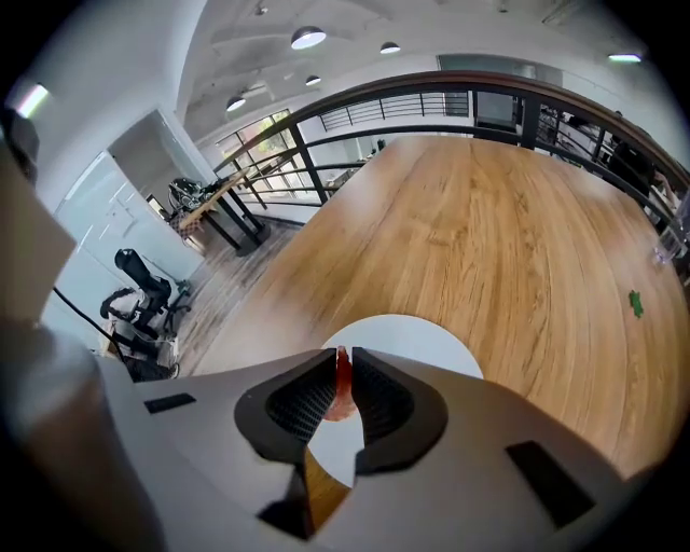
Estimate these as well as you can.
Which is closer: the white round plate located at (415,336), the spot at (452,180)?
white round plate located at (415,336)

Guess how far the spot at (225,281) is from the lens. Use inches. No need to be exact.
61

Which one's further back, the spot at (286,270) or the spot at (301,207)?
spot at (301,207)

